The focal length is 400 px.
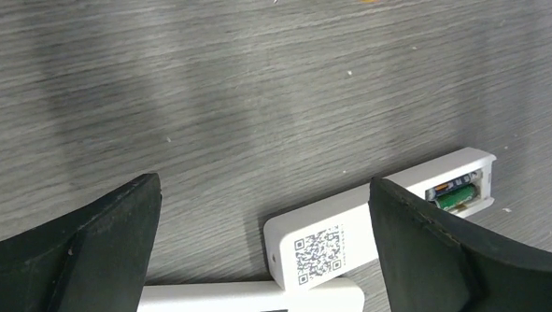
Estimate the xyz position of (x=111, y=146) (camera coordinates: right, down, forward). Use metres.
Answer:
(-0.067, -0.004, 0.163)

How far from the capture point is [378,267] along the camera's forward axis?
253 millimetres

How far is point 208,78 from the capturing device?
17.3 cm

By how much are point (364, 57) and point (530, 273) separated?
0.163 metres

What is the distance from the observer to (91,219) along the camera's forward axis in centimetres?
9.9

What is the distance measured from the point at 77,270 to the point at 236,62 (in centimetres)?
11.5

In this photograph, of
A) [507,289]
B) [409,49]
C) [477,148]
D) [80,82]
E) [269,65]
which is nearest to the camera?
[507,289]

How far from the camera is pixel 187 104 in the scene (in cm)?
17.2

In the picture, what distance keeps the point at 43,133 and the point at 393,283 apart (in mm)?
135

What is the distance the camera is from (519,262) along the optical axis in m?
0.071

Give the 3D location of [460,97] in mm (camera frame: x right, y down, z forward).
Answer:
(114, -36, 247)

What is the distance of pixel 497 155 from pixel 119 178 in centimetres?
24.4

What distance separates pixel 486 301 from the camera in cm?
7.1

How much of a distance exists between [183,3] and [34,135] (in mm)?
77

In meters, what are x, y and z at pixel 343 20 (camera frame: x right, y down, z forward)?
(0.033, -0.067, 0.195)

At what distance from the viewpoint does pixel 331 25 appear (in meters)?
0.193

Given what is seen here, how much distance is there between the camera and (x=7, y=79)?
5.54 inches

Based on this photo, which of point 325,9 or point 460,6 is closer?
point 325,9

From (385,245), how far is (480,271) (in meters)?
0.058

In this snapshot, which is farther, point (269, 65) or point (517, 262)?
point (269, 65)

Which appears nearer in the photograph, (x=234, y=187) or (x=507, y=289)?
(x=507, y=289)

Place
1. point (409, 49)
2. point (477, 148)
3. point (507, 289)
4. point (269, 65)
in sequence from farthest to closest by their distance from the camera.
point (477, 148) → point (409, 49) → point (269, 65) → point (507, 289)

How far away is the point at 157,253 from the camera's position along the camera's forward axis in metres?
0.185
